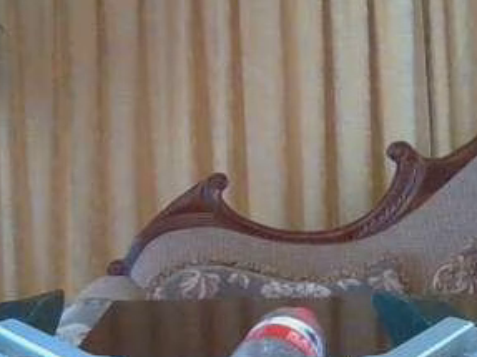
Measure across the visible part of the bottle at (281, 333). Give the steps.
Physical span ~ 5.9 cm
Opposite edges: (248, 333), (323, 333)
Apparent span = 323 - 248 = 75 px
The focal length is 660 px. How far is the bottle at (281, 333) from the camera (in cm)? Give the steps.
Depth = focal length * physical span / apparent span = 660 * 5.9 / 75 = 51.9 cm
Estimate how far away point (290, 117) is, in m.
2.493
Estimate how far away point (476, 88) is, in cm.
249.5
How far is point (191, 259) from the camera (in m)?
1.858
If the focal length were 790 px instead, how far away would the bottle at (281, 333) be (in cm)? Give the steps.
Depth = focal length * physical span / apparent span = 790 * 5.9 / 75 = 62.1 cm
